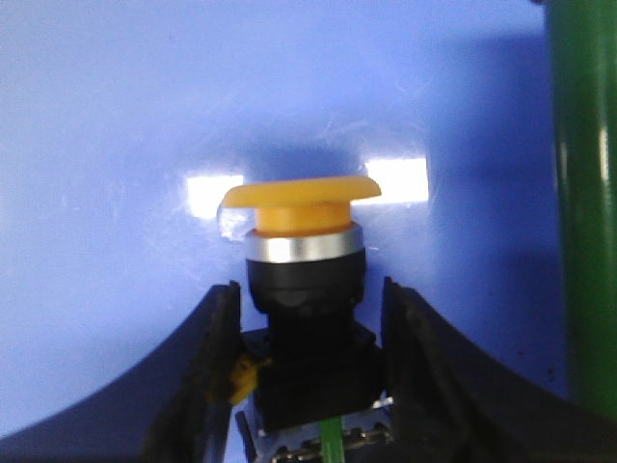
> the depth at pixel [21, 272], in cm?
Roughly 15.4 cm.
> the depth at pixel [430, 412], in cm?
Roughly 8.8 cm.
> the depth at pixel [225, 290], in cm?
Roughly 11.5 cm.
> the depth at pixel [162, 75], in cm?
Roughly 15.2 cm.
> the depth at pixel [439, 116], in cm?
Roughly 15.0 cm.
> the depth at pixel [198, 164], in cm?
Roughly 15.3 cm.
